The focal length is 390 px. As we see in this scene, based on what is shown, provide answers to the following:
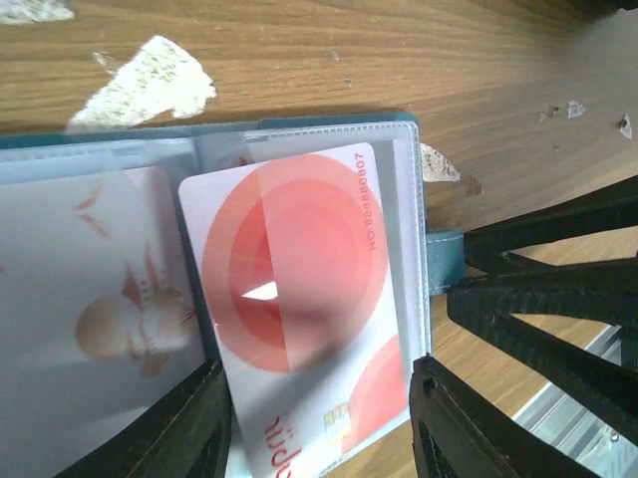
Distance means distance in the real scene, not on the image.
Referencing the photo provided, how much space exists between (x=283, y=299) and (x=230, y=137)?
4.0cm

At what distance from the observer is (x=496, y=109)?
0.160 metres

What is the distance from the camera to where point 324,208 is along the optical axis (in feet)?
0.325

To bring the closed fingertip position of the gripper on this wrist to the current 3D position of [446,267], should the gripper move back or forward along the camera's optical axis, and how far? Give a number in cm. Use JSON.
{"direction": "forward", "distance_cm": 3.7}

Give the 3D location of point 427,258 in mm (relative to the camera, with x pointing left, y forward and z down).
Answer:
(-35, 125, 5)

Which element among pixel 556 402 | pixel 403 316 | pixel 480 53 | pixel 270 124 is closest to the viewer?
pixel 270 124

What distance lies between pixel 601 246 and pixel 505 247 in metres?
0.132

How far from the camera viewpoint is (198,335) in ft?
0.284

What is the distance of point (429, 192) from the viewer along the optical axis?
0.468 feet

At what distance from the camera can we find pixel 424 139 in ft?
0.454

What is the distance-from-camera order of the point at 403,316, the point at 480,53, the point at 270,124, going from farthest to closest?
the point at 480,53 > the point at 403,316 > the point at 270,124

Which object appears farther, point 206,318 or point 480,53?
point 480,53

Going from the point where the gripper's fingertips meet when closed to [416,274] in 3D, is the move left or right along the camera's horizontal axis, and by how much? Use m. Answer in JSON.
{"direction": "right", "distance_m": 0.030}

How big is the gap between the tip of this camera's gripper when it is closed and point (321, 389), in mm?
10

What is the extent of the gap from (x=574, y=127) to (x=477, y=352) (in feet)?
0.413

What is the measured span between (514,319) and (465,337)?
0.137ft

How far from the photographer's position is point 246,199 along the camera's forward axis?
0.288 ft

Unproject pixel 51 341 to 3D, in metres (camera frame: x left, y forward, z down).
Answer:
(0.049, 0.071, 0.018)

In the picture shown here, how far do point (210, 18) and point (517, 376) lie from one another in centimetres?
20.2

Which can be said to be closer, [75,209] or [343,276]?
[75,209]

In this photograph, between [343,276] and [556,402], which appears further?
[556,402]

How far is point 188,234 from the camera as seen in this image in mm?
83

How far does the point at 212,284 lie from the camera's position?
3.35 inches

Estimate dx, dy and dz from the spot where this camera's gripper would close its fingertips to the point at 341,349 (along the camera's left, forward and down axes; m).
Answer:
(-0.006, 0.011, -0.005)

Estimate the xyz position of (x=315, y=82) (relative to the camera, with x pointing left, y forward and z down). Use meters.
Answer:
(0.001, 0.111, -0.046)

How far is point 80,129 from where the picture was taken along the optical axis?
81 millimetres

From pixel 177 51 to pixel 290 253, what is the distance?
0.177 ft
